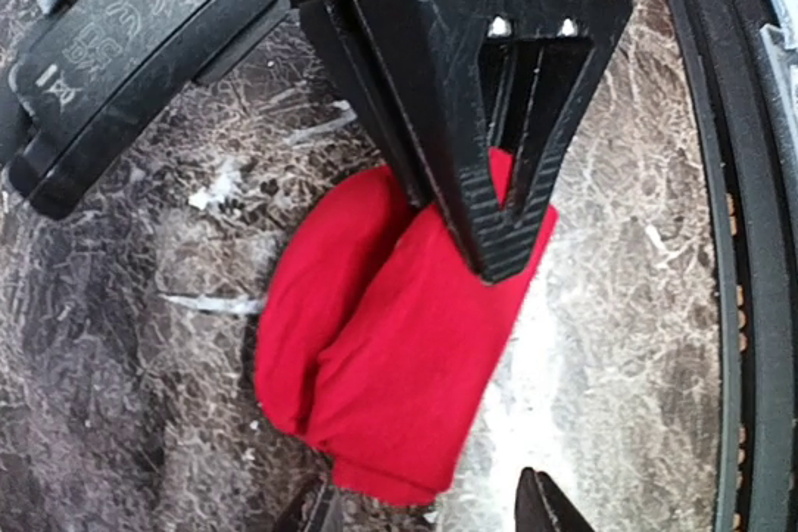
<question>How much distance separates the camera from the red fabric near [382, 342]?</question>
<answer>Depth: 109 millimeters.</answer>
<question>What move in the plane at right angles to the fingers makes the tool tip face the red fabric head-on?</question>
<answer>10 millimeters to the left and 17 millimeters up.</answer>
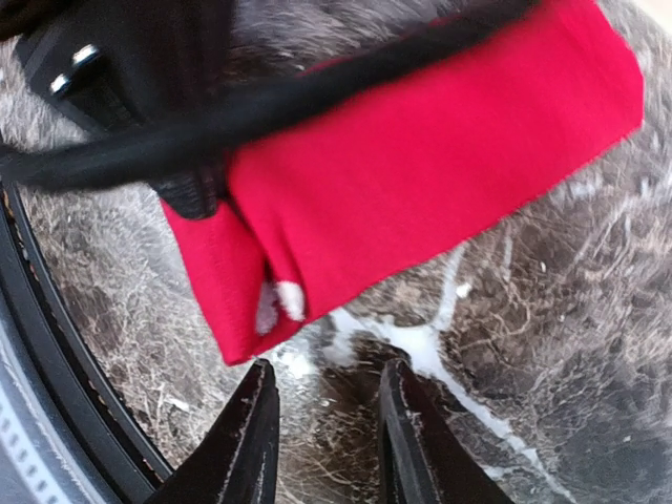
<question>How much distance separates the camera from the red fabric sock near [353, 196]?</question>
<answer>Depth: 113 millimeters.</answer>
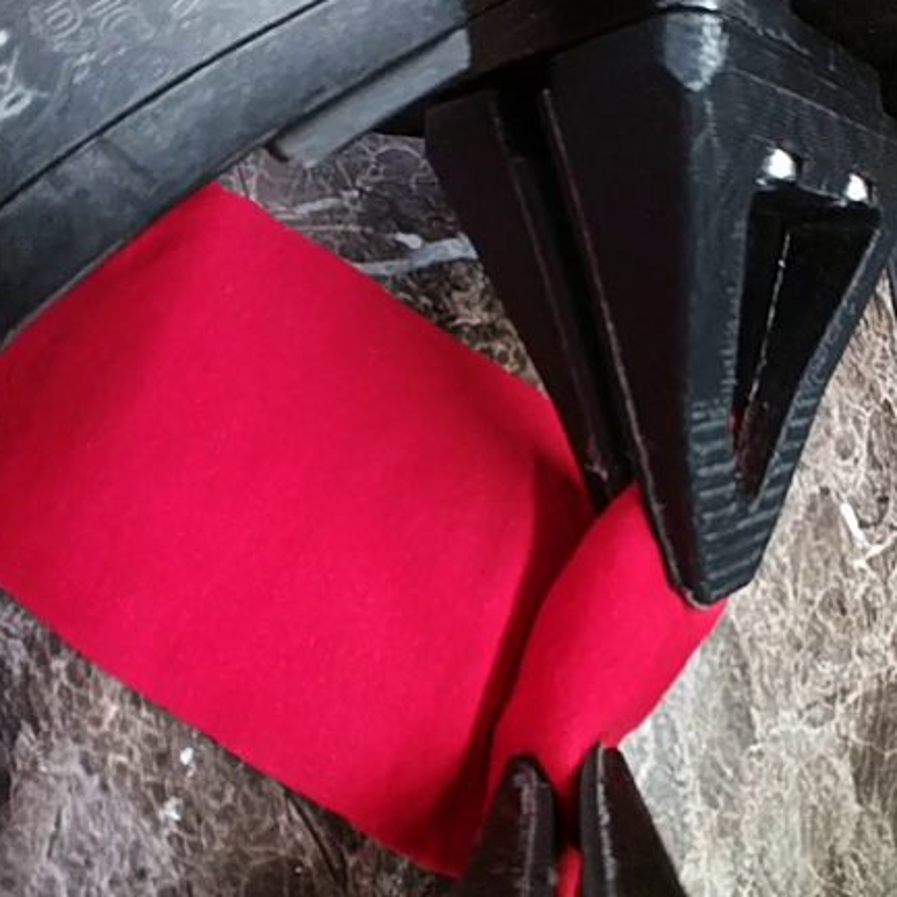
<question>How much distance separates the camera from the red fabric sock?</question>
<answer>Depth: 102 millimeters.</answer>
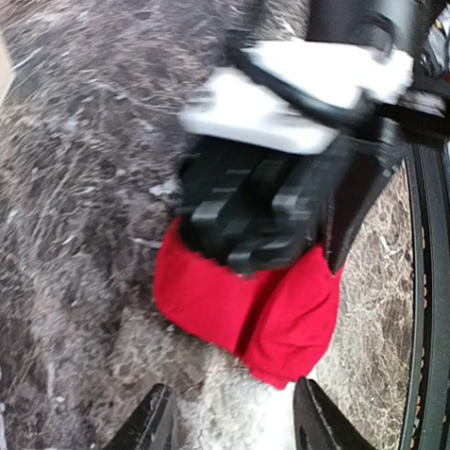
<question>How much distance separates the camera from the red fabric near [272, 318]?</question>
<answer>Depth: 140 millimeters.</answer>
